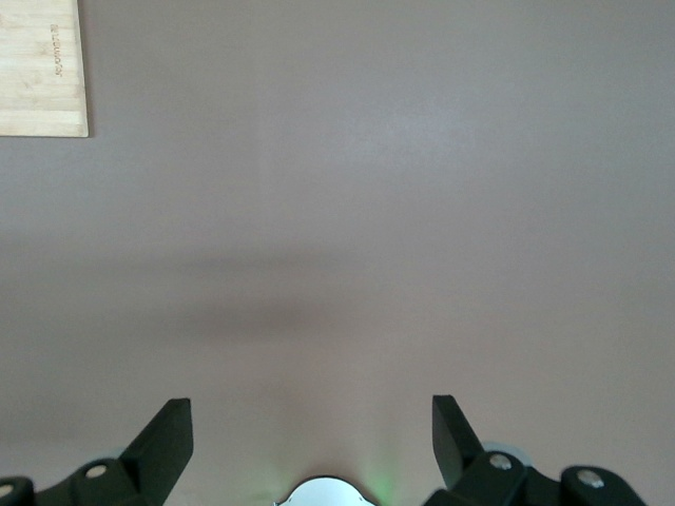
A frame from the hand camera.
**Question:** Distance from the point at [656, 474] to the board at pixel [42, 69]?
**Answer:** Just about 119.9 cm.

**Question:** the depth at the point at [345, 225]?
**Answer:** Roughly 64.2 cm.

**Question:** Quick one: depth of the board at pixel [42, 69]?
**Answer:** About 60.2 cm.

**Question:** The point at [454, 244]: less than 32 cm from camera? (Y/N)
**Answer:** N

**Question:** Find the depth of the point at [574, 33].
**Answer:** About 58.8 cm.

**Question:** What distance is the point at [656, 474] from the camera at?
**Answer:** I'd say 70.8 cm.

